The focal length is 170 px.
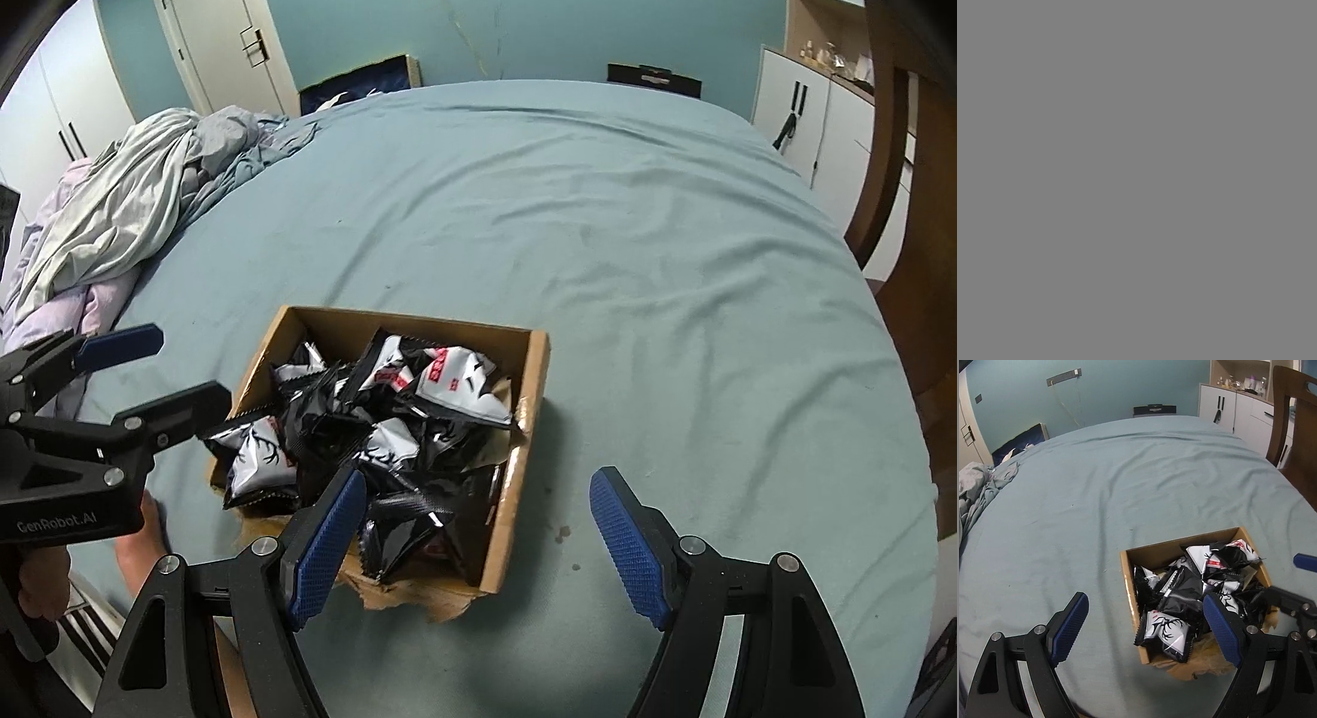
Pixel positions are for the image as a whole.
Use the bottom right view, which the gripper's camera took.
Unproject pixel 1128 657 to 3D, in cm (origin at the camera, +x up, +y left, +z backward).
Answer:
(-15.6, 1.5, -18.6)

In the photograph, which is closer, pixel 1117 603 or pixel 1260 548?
pixel 1117 603

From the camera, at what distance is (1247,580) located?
181 mm

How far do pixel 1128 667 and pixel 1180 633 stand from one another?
103mm

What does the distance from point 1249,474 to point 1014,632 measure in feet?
2.206

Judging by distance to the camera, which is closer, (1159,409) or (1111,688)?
(1111,688)

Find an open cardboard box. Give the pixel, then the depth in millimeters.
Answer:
(1128, 580), 175 millimeters

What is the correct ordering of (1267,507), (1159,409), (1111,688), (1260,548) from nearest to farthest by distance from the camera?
1. (1111,688)
2. (1260,548)
3. (1267,507)
4. (1159,409)

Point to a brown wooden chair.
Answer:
[1314,442]

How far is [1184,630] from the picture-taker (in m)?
0.145

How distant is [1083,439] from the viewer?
610mm

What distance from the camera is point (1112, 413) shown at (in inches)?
52.59

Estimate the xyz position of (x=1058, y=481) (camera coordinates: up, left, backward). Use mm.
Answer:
(167, 228, -434)

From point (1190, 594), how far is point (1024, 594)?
0.273 m

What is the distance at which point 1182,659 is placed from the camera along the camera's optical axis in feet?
0.401

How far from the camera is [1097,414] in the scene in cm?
131.4

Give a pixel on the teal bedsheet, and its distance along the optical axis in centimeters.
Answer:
(1121, 484), 38.8 centimeters

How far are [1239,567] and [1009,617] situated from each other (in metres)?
0.372

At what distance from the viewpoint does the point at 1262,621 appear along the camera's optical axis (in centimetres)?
13.0

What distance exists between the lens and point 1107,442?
1.831 ft
